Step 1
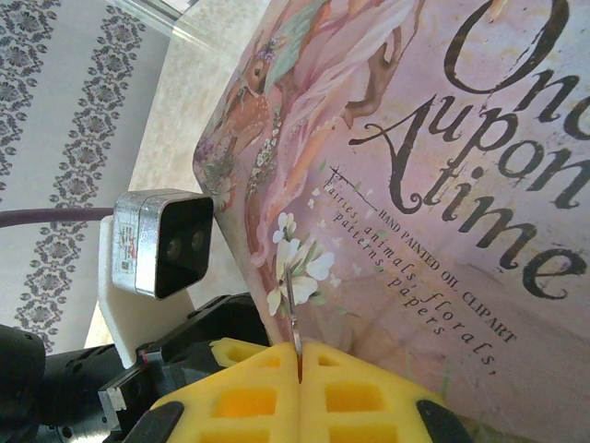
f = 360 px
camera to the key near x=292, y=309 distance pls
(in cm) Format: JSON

{"result_cm": 11.9}

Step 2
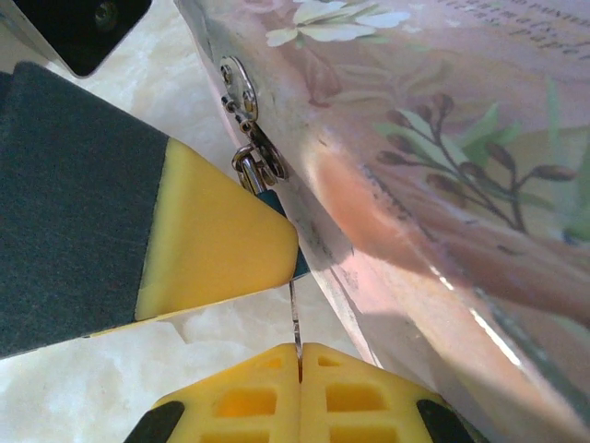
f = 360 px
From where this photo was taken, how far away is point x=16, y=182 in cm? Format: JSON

{"result_cm": 6.2}

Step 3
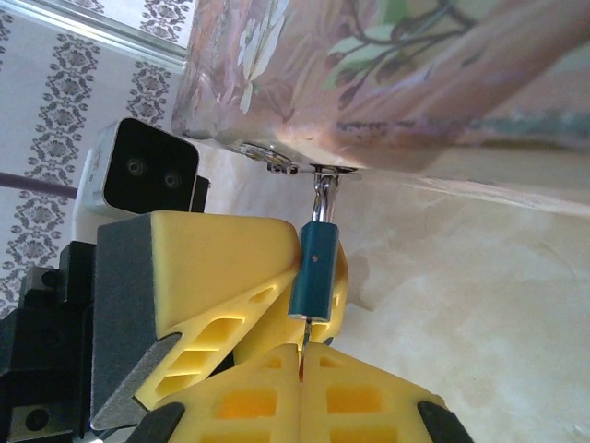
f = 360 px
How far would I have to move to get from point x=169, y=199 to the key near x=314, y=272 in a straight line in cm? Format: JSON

{"result_cm": 10.1}

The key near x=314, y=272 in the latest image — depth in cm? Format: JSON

{"result_cm": 9.4}

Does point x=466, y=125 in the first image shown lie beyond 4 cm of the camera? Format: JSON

{"result": true}

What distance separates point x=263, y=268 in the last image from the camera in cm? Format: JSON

{"result_cm": 9.1}

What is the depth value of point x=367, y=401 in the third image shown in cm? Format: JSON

{"result_cm": 7.2}

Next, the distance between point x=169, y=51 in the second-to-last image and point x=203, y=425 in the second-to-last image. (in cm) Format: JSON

{"result_cm": 39.1}

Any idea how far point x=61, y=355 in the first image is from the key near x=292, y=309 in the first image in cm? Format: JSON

{"result_cm": 15.7}

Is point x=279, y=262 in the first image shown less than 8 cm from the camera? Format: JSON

{"result": false}

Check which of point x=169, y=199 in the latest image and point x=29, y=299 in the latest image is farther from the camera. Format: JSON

{"result": "point x=169, y=199 in the latest image"}

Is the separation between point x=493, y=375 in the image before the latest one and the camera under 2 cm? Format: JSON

{"result": false}

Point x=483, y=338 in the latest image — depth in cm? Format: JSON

{"result_cm": 11.5}

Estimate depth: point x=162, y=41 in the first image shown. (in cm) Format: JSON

{"result_cm": 71.9}

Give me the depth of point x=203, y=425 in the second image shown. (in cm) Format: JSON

{"result_cm": 5.8}

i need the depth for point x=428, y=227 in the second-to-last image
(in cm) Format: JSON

{"result_cm": 5.4}

